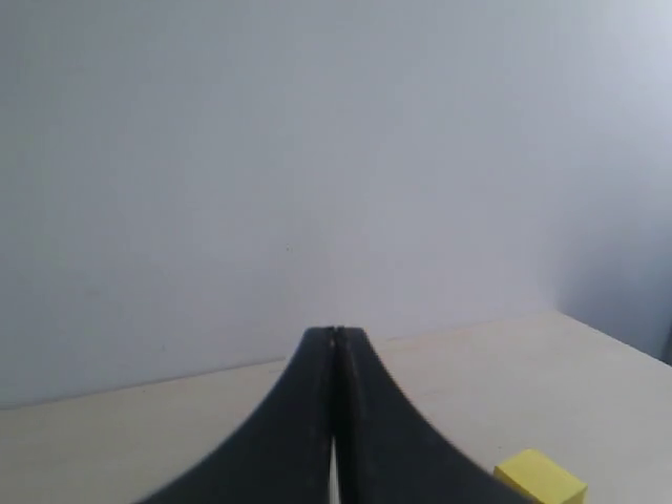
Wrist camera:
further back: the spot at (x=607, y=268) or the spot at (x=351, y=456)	the spot at (x=607, y=268)
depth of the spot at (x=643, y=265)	1086 millimetres
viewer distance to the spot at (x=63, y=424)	551 millimetres
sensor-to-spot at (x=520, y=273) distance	910 millimetres
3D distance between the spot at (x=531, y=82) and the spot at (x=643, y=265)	546 millimetres
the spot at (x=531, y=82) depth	782 millimetres
